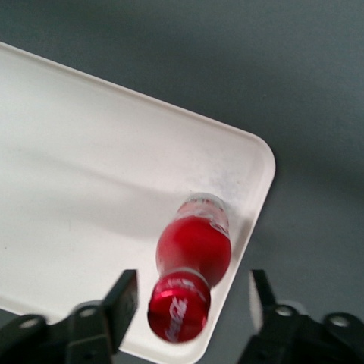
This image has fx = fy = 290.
Measured from the camera, the coke bottle located at x=192, y=262 is 0.17 meters away.
From the lens, pixel x=65, y=156 is about 0.32 meters away.
The camera is separated from pixel x=166, y=93 by 0.30 meters.
As the crow flies, pixel x=65, y=156 to the coke bottle located at x=192, y=262 is 0.21 meters.
Measured from the camera, pixel x=356, y=35 is 0.27 meters away.
The distance from the camera to pixel x=193, y=265 is 0.17 meters.
Along the camera's viewing axis, pixel x=286, y=236 is 0.30 meters out.
